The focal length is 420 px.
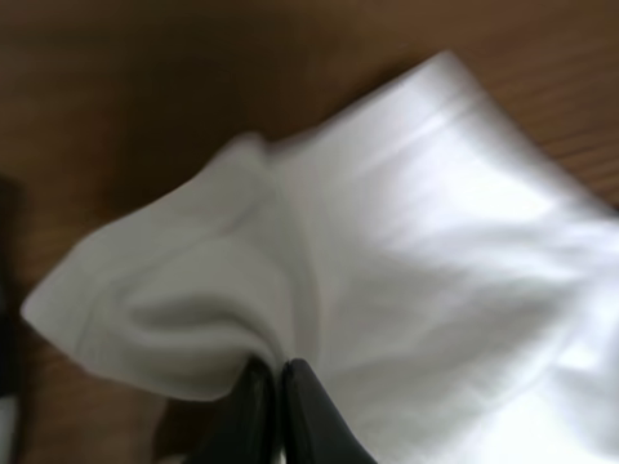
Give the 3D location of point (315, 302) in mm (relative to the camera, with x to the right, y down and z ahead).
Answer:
(2, 26, 154)

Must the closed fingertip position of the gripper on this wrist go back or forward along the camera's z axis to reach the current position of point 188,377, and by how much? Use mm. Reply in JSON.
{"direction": "forward", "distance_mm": 52}

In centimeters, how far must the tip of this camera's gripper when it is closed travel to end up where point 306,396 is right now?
2.4

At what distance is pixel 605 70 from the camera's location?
0.570ft

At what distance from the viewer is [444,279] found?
16.4cm

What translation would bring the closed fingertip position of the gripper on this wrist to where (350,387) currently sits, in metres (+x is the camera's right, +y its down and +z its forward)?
(0.023, 0.024, 0.063)

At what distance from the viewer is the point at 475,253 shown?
0.165 metres

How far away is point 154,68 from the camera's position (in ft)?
0.492

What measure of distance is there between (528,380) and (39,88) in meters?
0.215

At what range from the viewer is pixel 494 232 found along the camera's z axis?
0.544 ft

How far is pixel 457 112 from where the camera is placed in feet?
0.537

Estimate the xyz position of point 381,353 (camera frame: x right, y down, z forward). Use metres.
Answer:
(0.027, 0.046, 0.159)

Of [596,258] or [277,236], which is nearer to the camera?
[277,236]

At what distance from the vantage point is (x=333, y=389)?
0.156m

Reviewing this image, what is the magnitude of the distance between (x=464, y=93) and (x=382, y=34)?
0.039 meters

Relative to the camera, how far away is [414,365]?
0.162m

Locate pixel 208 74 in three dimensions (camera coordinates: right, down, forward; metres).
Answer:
(-0.038, -0.059, 0.153)

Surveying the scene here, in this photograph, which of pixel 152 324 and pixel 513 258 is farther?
pixel 513 258

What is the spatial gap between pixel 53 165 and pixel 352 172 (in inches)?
4.32

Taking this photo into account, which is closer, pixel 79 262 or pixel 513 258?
pixel 79 262

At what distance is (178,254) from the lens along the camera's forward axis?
14.3 centimetres

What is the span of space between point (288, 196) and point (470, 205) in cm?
6.9

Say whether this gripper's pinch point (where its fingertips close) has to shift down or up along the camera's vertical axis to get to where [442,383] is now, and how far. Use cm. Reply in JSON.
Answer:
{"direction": "down", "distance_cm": 2.4}

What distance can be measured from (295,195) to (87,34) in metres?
0.097

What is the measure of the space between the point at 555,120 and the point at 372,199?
0.267 ft
